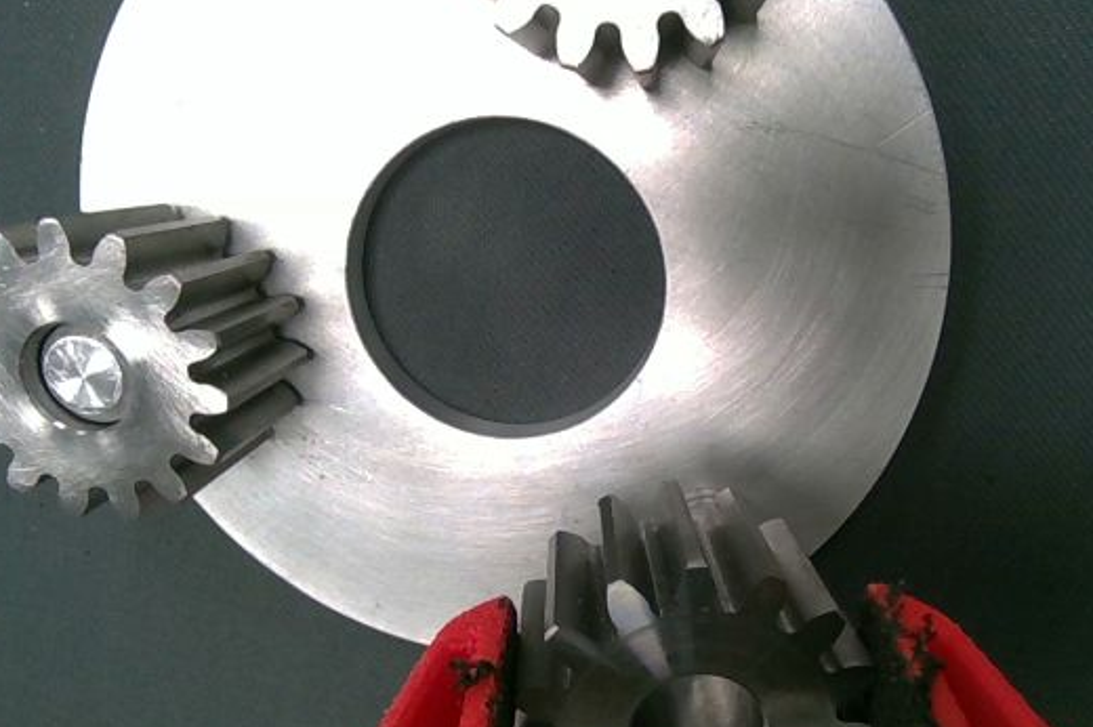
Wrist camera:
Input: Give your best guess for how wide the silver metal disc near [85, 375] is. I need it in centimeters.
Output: 1.1 cm
